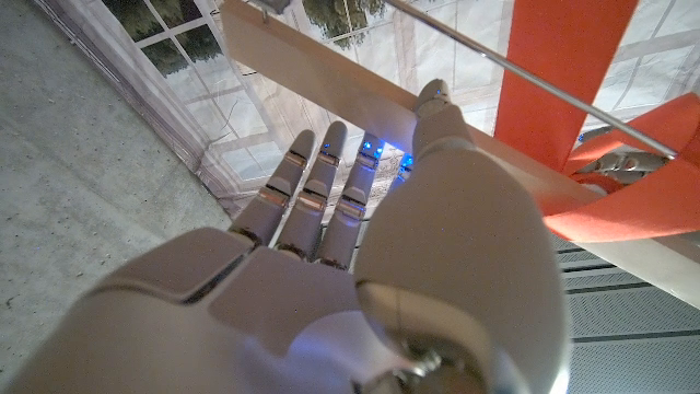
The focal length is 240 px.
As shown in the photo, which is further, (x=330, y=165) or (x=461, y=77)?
(x=461, y=77)

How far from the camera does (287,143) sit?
66.2 cm

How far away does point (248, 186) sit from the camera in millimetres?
793

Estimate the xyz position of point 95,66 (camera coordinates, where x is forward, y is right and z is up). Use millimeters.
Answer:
(526, -560, 279)

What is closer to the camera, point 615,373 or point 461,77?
point 461,77

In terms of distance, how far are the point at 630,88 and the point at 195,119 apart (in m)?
1.003

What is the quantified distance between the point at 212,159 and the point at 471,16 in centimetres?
70.9

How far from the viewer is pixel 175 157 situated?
0.753 m

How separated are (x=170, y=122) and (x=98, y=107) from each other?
0.136m

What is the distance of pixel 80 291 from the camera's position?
490mm

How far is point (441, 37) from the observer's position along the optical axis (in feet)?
1.546

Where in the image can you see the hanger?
(361,93)

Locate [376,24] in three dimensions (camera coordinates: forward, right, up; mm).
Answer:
(459, 42, 316)

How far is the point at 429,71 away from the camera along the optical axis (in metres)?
0.516

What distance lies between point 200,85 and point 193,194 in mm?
370

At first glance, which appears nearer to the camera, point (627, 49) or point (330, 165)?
point (330, 165)

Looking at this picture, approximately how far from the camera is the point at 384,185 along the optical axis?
29.71 inches

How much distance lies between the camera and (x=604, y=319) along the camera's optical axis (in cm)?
85.1
